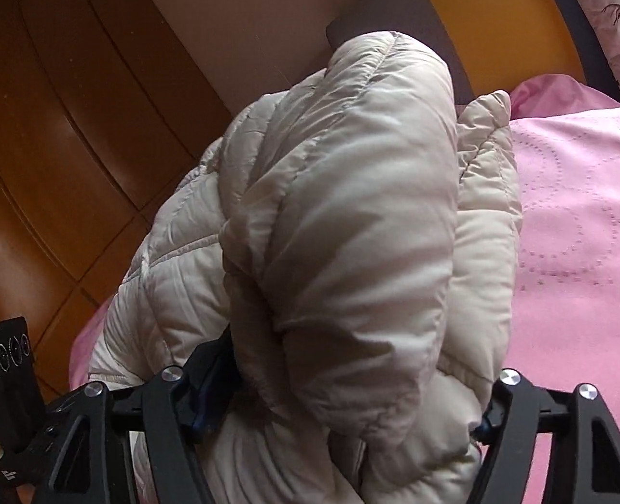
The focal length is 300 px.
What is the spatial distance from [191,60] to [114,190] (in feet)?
2.821

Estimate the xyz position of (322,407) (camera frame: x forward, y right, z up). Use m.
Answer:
(0.068, 0.002, -0.039)

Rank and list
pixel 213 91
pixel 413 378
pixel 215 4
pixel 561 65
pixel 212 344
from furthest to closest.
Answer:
1. pixel 213 91
2. pixel 215 4
3. pixel 561 65
4. pixel 212 344
5. pixel 413 378

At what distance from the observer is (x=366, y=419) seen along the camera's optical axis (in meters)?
0.062

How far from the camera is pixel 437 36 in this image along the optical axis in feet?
2.283

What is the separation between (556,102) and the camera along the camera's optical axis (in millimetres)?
504

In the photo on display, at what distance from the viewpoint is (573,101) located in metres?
0.463

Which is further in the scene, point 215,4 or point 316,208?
point 215,4

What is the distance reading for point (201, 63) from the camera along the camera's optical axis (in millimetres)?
1366

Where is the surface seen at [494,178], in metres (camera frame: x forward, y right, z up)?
(0.095, 0.068, 0.027)

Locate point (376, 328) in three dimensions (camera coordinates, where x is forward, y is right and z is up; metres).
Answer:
(0.062, 0.014, -0.016)

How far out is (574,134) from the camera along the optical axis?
201mm

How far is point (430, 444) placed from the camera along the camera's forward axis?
0.061m

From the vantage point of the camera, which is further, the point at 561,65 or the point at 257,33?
the point at 257,33

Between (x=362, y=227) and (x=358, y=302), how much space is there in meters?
0.016

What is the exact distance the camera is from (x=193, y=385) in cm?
8.1

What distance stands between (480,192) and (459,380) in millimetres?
64

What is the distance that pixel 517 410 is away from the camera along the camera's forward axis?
5.5 cm

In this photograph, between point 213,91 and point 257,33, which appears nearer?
point 257,33

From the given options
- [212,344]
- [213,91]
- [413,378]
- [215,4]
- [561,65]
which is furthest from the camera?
[213,91]

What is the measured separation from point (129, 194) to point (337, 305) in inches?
50.56

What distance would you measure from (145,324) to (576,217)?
0.955 feet

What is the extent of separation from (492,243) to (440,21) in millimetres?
976
